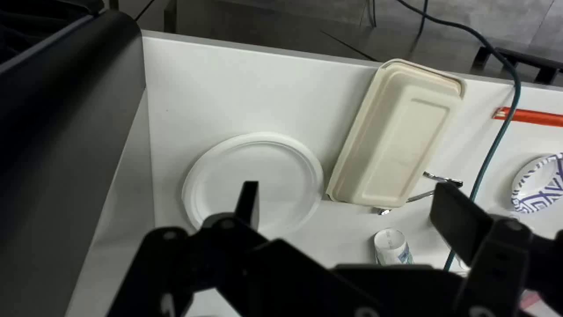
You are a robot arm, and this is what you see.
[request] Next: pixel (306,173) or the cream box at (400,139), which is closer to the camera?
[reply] cream box at (400,139)
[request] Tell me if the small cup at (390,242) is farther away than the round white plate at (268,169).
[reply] Yes
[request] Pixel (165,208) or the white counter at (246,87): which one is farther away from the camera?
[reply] pixel (165,208)
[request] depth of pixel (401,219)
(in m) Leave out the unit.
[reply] 0.668
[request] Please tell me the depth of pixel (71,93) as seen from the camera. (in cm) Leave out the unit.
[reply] 20.2
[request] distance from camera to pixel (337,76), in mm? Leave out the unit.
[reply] 463
